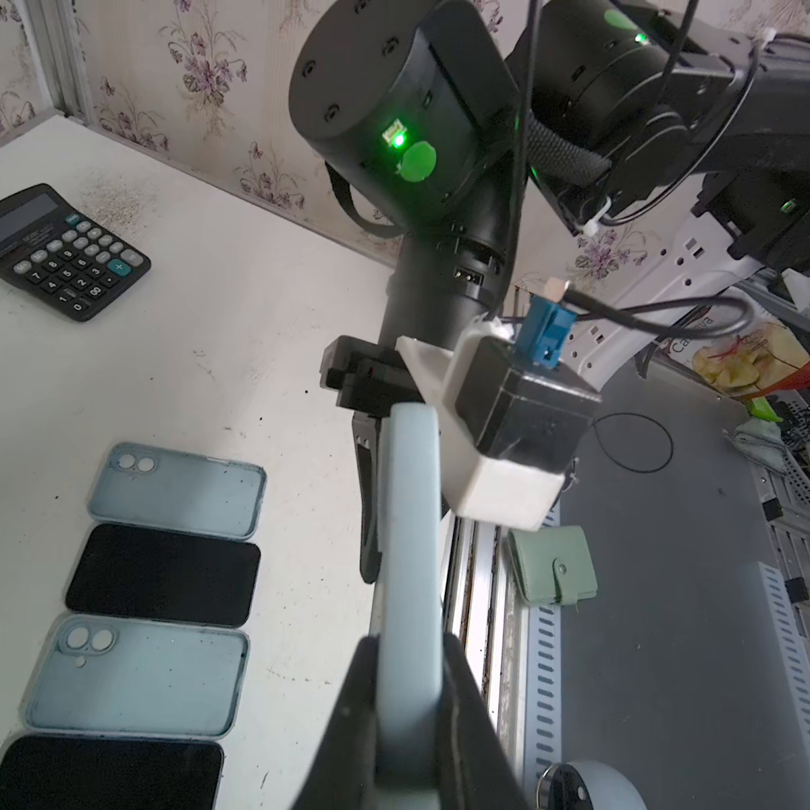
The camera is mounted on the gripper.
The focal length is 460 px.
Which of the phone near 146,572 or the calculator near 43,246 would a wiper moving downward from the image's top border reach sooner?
the calculator
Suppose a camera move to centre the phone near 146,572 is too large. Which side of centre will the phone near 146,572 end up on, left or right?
right
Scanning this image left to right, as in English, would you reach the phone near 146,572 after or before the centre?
before
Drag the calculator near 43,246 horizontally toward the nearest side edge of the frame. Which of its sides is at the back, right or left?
right
